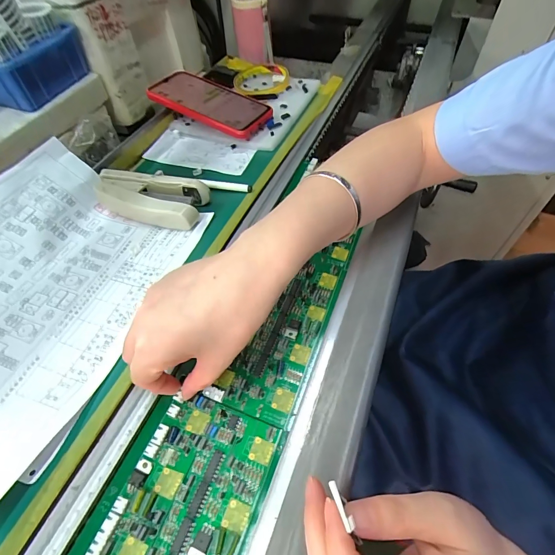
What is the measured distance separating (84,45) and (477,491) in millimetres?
705

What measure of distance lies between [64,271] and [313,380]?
25.2 cm

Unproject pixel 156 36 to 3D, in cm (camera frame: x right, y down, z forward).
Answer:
(-19.8, -39.4, 54.3)

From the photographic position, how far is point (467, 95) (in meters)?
0.256

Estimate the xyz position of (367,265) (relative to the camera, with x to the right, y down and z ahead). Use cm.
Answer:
(8.5, -1.2, 31.4)

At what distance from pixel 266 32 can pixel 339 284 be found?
0.508 metres

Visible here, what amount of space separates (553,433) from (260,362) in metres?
0.292

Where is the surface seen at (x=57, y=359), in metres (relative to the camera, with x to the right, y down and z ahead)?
(-0.172, 0.064, 0.260)

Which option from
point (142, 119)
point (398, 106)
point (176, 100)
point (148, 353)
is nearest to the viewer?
point (148, 353)

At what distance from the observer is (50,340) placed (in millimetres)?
272

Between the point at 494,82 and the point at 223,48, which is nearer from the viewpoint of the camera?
the point at 494,82

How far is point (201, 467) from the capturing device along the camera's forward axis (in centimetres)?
22.4

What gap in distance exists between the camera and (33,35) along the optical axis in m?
0.403

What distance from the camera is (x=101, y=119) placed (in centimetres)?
49.8

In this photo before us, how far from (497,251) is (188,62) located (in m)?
0.899

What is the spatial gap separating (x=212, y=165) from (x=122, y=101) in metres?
0.246

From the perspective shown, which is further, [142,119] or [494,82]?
[142,119]

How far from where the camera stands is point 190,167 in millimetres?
413

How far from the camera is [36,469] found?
21.5cm

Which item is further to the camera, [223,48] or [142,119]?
[223,48]

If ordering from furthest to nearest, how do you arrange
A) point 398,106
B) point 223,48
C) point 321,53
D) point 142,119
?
point 321,53
point 223,48
point 398,106
point 142,119

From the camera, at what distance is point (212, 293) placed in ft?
0.632

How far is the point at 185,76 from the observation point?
1.522ft
